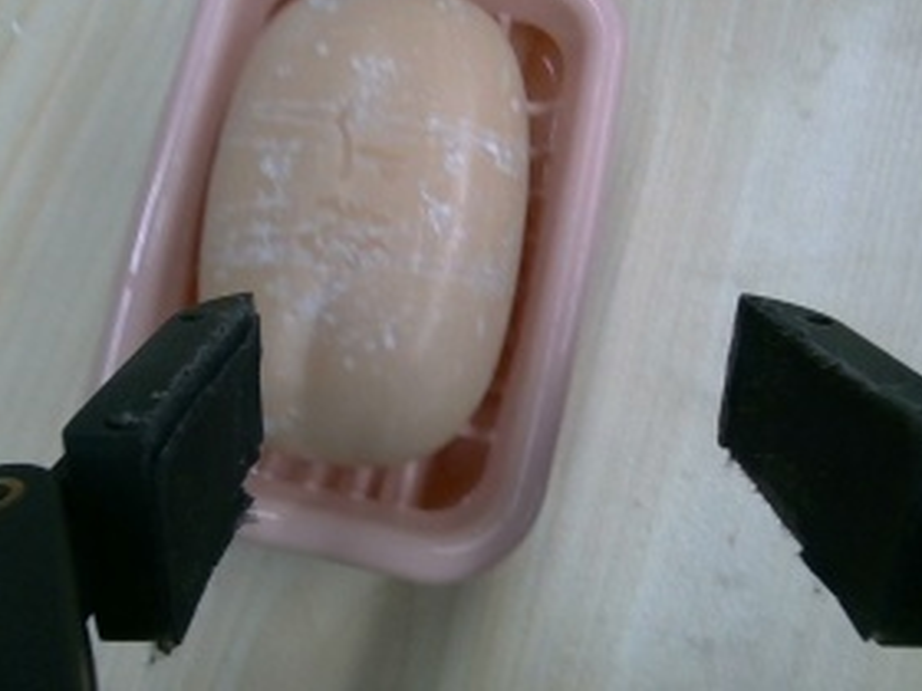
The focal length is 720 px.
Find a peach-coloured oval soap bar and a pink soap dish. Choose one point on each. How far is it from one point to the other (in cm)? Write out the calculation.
Peach-coloured oval soap bar: at (367, 208), depth ≈ 12.1 cm
Pink soap dish: at (423, 518), depth ≈ 13.0 cm
Difference in the image plane ≈ 5.6 cm
Depth difference = 13.0 - 12.1 = 0.9 cm
Distance = √(difference in the image plane² + depth difference²) = √(5.6² + 0.9²) = 5.7 cm
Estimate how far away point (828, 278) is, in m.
0.162
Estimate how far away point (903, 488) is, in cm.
6.9
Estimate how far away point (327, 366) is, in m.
0.119
